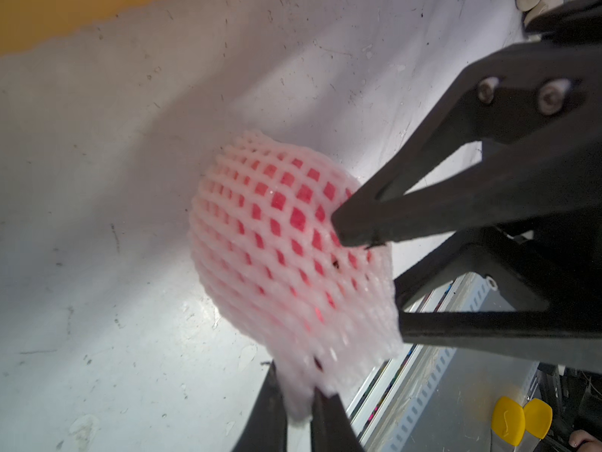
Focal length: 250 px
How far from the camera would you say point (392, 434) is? 286 mm.
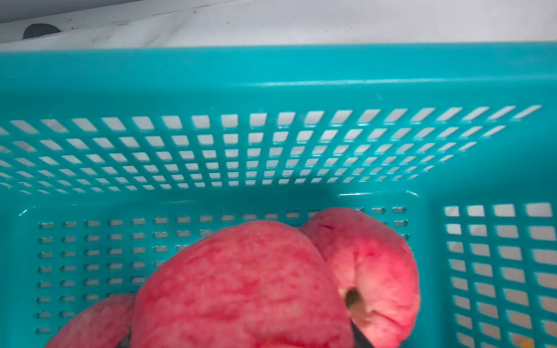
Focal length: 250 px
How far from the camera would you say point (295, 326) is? 62 mm.
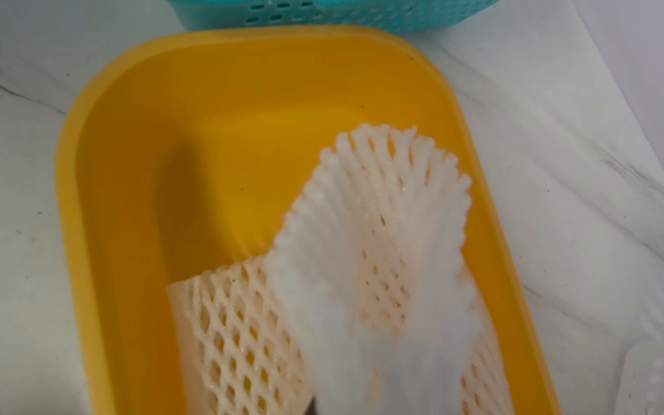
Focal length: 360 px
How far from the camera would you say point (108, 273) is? 130 mm.
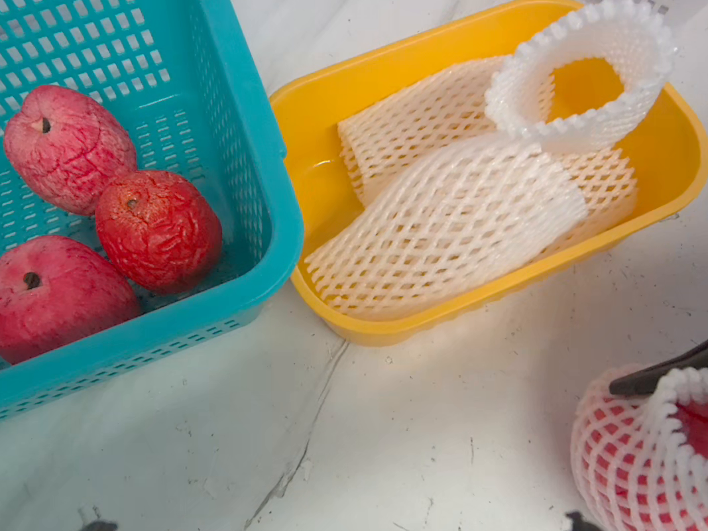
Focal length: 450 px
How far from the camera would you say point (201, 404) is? 265 mm.
